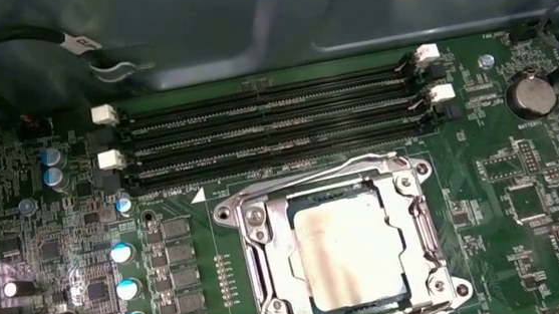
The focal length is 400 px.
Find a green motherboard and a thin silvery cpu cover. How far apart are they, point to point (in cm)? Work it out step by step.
Green motherboard: pixel (515, 190), depth ≈ 18.5 cm
Thin silvery cpu cover: pixel (325, 180), depth ≈ 17.9 cm
Gap in the image plane ≈ 9.1 cm
Depth gap = 18.5 − 17.9 = 0.6 cm
Total distance = √(gap in the image plane² + depth gap²) = √(9.1² + 0.6²) = 9.1 cm
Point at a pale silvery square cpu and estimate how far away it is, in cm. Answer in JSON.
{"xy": [350, 249], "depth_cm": 16.6}
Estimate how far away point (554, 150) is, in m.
0.191
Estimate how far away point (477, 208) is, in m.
0.182
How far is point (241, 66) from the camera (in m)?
0.187
